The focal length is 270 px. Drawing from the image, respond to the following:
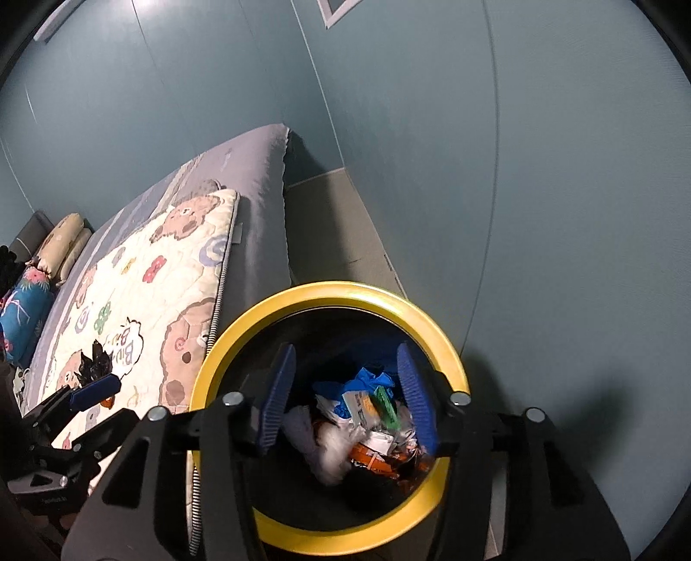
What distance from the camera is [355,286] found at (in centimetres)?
27.9

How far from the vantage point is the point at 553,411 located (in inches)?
6.85

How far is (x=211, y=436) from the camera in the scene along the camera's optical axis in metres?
0.061

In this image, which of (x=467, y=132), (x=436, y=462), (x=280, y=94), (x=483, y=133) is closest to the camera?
(x=436, y=462)

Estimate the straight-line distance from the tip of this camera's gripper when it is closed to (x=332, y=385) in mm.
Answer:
308

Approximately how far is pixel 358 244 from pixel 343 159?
28.76 inches

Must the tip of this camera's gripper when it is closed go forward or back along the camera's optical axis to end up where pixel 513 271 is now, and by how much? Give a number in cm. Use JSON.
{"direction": "forward", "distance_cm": 8.7}

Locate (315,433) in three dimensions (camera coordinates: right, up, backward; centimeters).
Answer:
(-5.1, -24.7, -37.2)

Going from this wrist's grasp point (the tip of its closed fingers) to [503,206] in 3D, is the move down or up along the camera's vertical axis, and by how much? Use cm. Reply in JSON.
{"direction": "up", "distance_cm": 10.1}

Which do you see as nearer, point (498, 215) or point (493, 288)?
point (498, 215)

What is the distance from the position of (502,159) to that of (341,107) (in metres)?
0.955

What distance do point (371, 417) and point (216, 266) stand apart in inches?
14.31

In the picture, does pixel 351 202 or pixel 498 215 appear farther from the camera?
pixel 351 202

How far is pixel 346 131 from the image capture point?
1003mm

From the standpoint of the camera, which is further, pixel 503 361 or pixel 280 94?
pixel 280 94

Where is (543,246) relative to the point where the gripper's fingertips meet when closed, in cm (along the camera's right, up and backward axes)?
(14.8, 6.2, -3.2)

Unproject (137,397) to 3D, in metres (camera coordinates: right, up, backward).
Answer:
(-0.325, -0.183, -0.282)

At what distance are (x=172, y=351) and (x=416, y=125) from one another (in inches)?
18.85

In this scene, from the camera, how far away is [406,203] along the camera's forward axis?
0.534m

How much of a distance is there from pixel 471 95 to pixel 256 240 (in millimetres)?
514

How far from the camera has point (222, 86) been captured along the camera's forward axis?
110.6cm

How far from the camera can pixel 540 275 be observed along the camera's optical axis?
0.174 metres

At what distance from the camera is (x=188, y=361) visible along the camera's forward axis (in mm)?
303

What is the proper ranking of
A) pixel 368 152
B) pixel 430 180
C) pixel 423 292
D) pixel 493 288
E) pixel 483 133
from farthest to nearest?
pixel 368 152
pixel 423 292
pixel 430 180
pixel 493 288
pixel 483 133

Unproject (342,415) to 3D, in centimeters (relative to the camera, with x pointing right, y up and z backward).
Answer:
(-0.8, -21.1, -37.4)

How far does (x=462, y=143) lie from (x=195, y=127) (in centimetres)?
166.3

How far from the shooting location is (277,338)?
30.4cm
